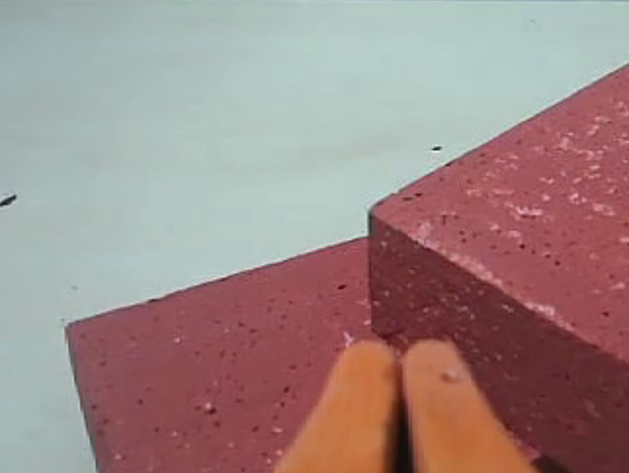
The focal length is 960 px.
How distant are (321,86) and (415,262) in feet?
1.023

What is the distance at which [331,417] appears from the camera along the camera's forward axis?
97 millimetres

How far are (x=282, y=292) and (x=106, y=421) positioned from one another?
7.7 centimetres

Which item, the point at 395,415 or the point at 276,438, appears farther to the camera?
the point at 276,438

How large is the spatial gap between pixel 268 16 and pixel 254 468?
1.437 ft

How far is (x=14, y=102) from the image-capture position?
1.870ft

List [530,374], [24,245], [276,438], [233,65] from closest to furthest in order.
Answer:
[530,374] < [276,438] < [24,245] < [233,65]

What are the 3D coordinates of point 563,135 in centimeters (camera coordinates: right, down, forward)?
(8.1, -3.3, 30.8)

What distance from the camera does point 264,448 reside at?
0.282 m

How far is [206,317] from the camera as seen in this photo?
0.331 meters

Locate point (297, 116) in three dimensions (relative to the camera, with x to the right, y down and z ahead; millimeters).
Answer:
(-9, -68, 542)

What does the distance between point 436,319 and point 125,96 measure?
1.136 ft

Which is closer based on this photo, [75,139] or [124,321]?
[124,321]

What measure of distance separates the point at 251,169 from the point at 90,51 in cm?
18.5

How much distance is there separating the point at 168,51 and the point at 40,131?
0.113 metres

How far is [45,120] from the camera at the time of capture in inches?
21.70

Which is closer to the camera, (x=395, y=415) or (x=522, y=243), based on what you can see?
(x=395, y=415)

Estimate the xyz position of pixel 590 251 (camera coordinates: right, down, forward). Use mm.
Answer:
(75, 4, 258)

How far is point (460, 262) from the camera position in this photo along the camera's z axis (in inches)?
10.18

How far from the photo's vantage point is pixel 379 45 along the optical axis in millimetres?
612

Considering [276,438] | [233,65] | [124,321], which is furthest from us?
[233,65]

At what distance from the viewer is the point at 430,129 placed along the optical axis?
523 millimetres

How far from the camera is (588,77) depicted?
0.565m
